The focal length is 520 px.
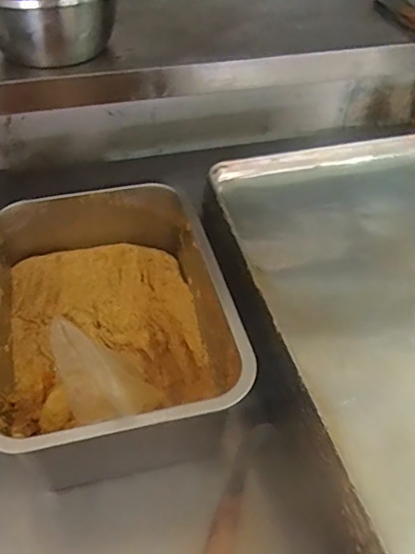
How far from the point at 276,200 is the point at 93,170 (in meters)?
0.447

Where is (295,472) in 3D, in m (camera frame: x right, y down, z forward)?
(0.091, 0.204, 0.563)

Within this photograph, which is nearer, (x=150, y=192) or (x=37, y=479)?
(x=37, y=479)

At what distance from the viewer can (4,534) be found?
0.548m

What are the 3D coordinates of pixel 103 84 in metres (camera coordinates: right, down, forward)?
(-0.128, -0.238, 0.622)

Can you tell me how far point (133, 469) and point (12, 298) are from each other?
0.836 ft

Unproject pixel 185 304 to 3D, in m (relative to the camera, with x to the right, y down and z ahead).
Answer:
(-0.029, 0.036, 0.688)

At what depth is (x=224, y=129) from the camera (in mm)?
1049

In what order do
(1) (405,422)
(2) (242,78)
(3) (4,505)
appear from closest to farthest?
(1) (405,422) < (3) (4,505) < (2) (242,78)

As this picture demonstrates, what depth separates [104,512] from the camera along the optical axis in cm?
56.5

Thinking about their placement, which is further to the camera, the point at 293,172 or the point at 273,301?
the point at 293,172

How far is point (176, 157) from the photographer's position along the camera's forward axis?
3.494 ft

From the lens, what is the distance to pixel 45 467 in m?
0.571

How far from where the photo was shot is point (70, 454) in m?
0.573

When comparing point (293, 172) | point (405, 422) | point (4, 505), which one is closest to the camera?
point (405, 422)

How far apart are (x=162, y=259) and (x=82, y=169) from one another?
1.319 feet

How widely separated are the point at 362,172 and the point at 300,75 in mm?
191

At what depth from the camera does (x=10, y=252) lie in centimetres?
68.2

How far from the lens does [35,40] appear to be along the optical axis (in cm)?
58.0

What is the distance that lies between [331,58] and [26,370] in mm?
561

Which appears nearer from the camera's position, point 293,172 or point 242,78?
point 242,78

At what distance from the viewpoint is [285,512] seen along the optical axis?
55.5cm

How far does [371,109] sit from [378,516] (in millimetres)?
911
